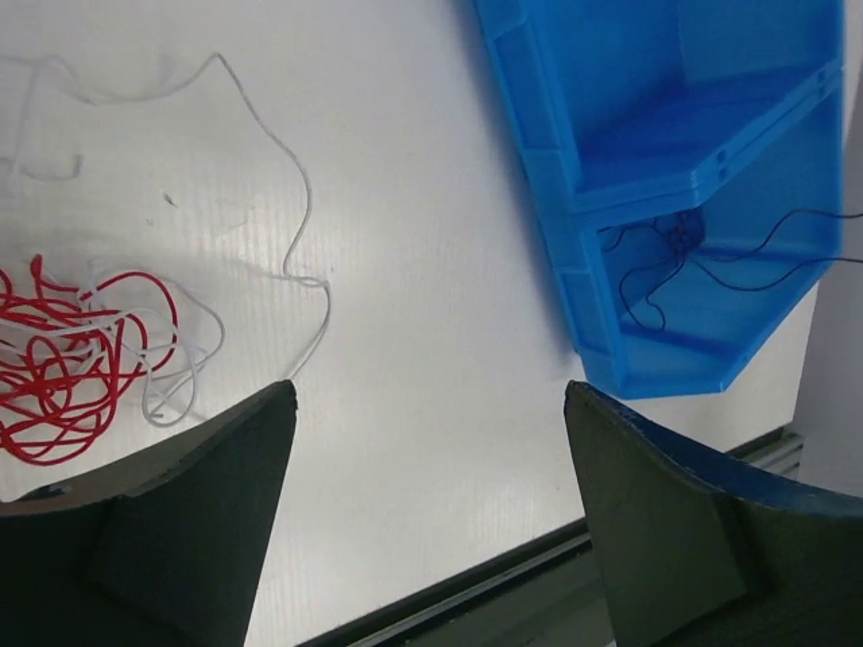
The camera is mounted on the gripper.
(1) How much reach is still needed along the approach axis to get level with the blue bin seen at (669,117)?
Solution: about 28 centimetres
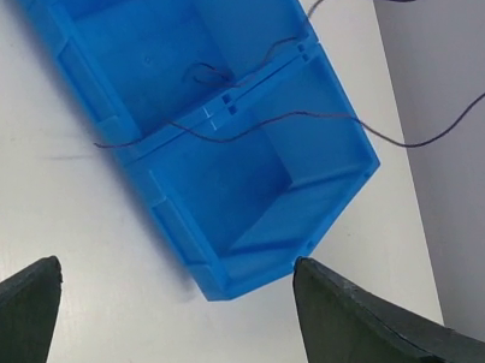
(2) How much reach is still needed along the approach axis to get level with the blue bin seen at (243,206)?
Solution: about 26 centimetres
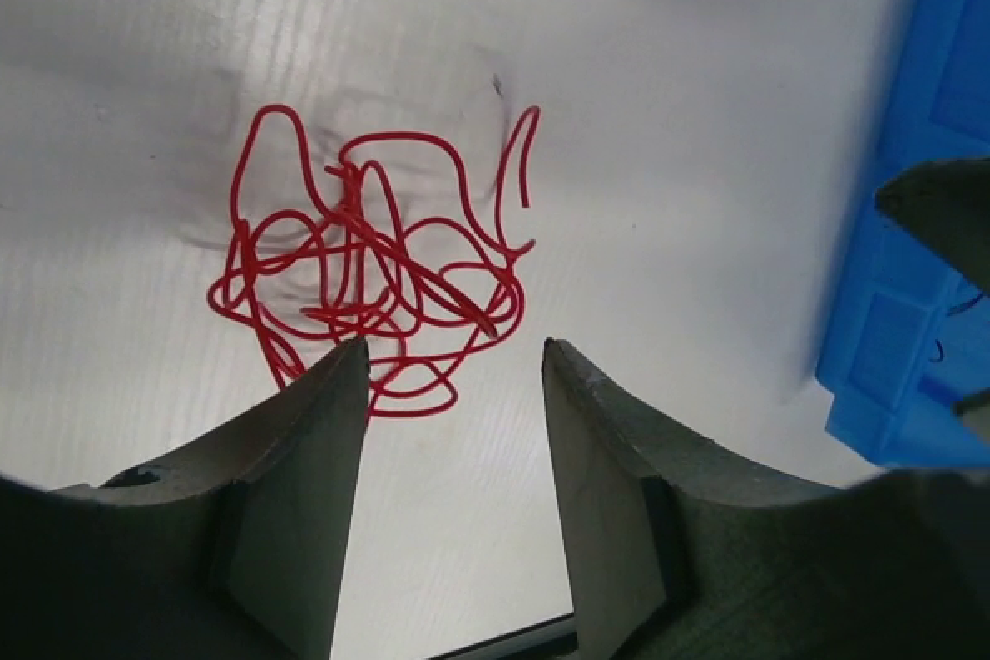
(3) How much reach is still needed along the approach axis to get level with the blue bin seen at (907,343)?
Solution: about 10 centimetres
